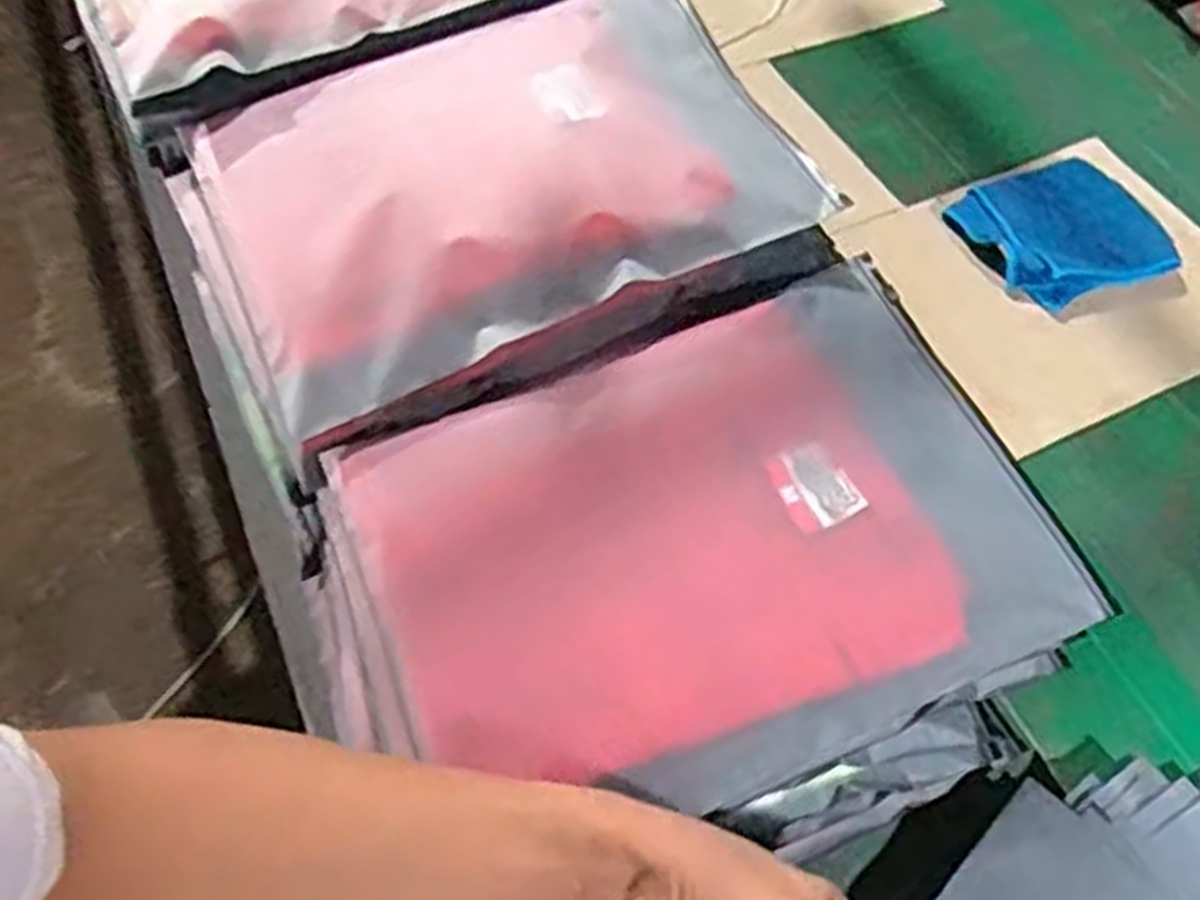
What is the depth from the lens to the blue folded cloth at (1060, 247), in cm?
93.0
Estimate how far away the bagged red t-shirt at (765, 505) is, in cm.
56.7
